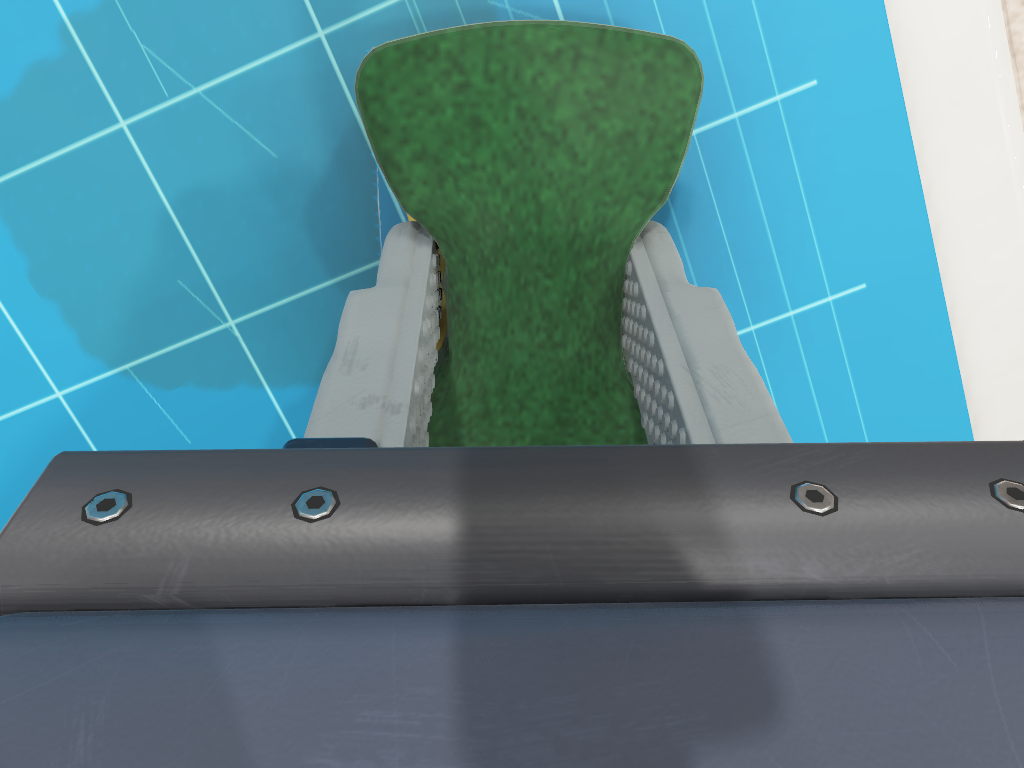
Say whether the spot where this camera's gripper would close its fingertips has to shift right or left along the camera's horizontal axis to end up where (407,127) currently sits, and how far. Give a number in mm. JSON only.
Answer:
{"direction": "left", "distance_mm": 23}

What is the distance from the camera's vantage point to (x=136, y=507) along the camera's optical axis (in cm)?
7.2

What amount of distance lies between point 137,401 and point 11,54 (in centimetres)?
8.3

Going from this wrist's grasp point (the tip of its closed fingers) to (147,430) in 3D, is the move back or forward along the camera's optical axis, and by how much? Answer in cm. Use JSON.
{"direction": "forward", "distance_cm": 2.6}

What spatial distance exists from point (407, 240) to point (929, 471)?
103 millimetres

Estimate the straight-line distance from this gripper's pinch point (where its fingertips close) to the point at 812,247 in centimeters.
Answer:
7.1

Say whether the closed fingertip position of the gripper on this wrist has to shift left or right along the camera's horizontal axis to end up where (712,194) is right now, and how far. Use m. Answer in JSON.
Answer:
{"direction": "right", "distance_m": 0.044}

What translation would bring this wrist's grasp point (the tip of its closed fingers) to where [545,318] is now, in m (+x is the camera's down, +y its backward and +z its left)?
(0.014, 0.016, -0.003)

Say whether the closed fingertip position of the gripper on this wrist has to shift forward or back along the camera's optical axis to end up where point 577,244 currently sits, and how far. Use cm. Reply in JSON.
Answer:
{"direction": "back", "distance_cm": 2.1}

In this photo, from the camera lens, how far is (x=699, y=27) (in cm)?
15.8

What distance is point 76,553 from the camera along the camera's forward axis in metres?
0.067

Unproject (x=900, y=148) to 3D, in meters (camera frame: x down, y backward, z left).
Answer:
(-0.055, -0.167, -0.090)

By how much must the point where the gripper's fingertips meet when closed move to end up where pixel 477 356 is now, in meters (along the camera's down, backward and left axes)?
(0.022, 0.013, 0.011)

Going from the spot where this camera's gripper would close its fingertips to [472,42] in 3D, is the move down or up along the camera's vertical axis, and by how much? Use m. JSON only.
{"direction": "up", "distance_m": 0.033}

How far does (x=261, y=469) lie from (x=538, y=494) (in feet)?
0.097

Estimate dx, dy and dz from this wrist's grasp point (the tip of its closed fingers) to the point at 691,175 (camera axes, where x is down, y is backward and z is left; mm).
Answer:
(-21, -7, -39)

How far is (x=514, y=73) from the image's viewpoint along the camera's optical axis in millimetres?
130

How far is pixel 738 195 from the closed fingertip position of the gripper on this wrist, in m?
0.054

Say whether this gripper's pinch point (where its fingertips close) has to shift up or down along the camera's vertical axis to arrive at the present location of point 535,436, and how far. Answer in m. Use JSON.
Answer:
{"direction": "down", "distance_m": 0.039}

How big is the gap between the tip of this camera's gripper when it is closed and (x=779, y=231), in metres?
0.063
